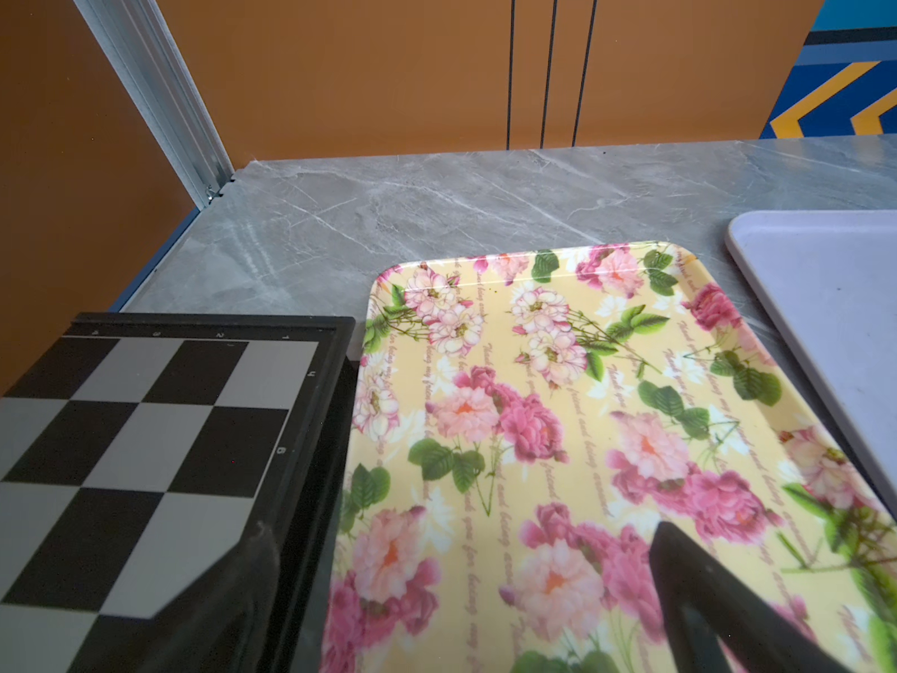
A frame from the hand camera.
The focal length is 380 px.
[INFO] tool tip to the floral tray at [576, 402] along axis: 9.5 cm
[INFO] the floral tray offset from gripper (L/R): 5.7 cm right
